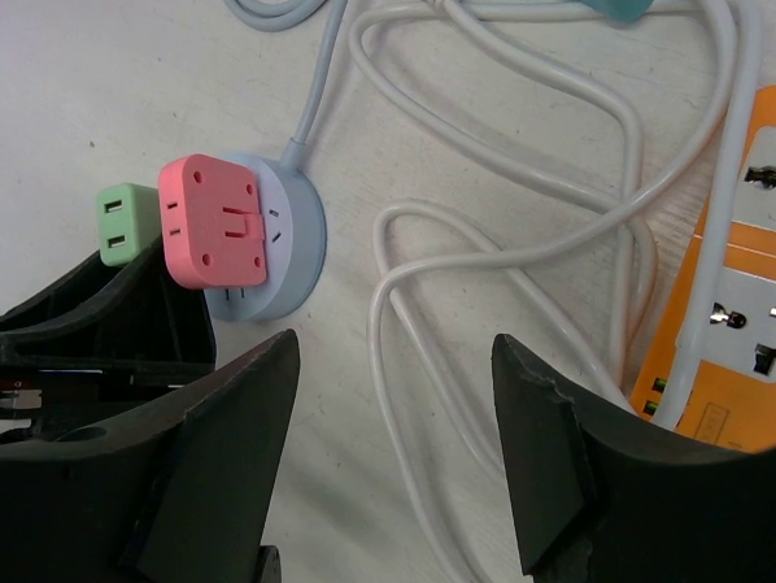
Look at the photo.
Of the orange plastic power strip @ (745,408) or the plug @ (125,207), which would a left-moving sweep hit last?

the plug

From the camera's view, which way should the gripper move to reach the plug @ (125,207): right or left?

left

